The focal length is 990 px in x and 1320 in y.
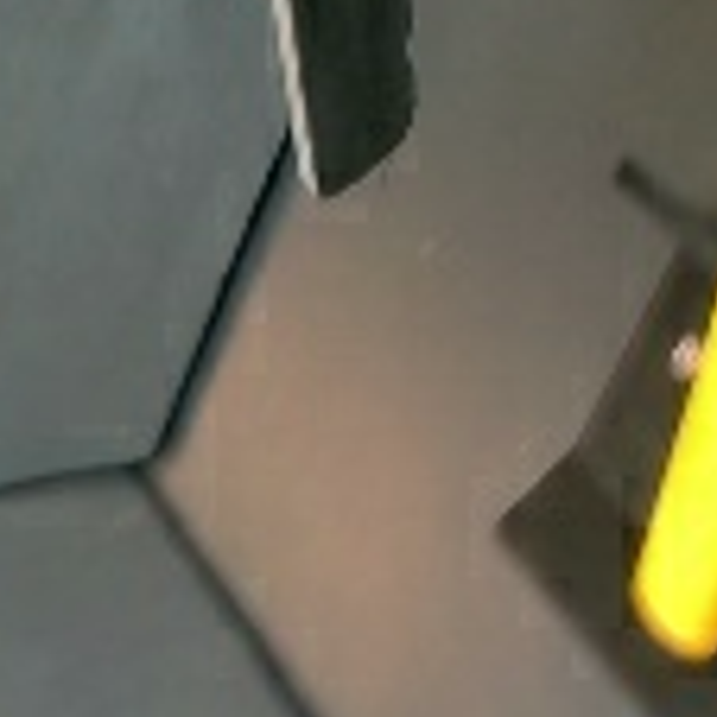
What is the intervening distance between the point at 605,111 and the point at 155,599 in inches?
10.08

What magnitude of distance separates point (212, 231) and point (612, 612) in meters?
0.23

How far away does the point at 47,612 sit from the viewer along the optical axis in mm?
463

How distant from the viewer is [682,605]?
0.30m

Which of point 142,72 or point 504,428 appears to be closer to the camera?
point 504,428

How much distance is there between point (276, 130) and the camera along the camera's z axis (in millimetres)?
445

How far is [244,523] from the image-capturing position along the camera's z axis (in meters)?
0.46

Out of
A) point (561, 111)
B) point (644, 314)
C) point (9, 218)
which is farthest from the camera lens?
point (9, 218)

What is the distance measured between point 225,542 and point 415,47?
0.18m

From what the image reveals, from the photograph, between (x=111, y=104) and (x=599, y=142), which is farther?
(x=111, y=104)

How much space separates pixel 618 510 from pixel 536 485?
0.03 metres

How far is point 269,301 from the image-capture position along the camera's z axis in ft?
1.50

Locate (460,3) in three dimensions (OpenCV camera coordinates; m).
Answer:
(0.041, -0.105, 0.406)

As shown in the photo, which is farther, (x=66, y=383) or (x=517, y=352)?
(x=66, y=383)

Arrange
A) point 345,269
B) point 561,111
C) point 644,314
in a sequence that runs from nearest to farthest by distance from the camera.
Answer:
point 644,314 → point 561,111 → point 345,269

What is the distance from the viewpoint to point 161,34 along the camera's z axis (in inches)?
17.21

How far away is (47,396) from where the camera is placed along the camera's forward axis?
0.48m

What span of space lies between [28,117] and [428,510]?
0.686 ft

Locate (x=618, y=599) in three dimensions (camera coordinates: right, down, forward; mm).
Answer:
(88, 61, 323)

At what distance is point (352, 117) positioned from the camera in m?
0.17

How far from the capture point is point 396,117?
0.17 m

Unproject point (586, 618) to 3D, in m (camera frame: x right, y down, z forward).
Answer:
(0.076, 0.065, 0.319)

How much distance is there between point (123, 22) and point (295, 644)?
0.21 meters
